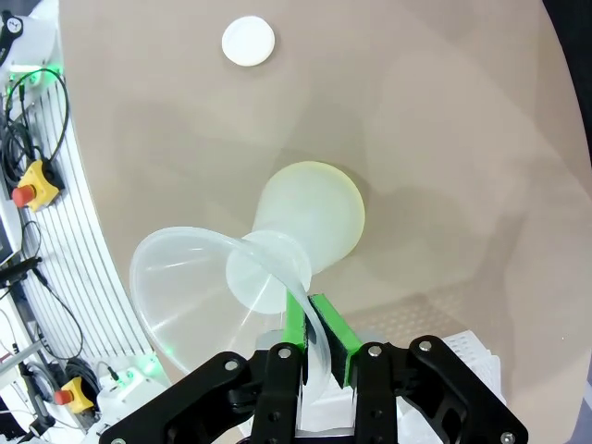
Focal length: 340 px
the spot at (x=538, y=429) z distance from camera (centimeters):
35
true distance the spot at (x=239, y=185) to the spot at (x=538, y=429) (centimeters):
56
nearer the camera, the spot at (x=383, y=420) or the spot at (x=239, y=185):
spot at (x=383, y=420)
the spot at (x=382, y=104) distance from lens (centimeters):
30
